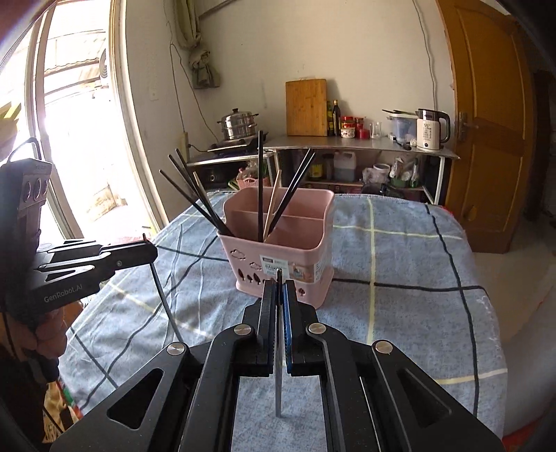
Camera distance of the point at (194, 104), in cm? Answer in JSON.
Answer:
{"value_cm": 138.8}
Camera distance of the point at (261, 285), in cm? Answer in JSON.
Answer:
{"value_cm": 31.4}
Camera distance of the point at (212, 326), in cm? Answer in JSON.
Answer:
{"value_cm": 28.0}
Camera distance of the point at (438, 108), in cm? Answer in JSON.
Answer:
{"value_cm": 99.7}
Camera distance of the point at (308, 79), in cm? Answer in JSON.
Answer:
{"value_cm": 124.8}
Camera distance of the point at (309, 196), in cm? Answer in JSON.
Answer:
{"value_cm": 29.8}
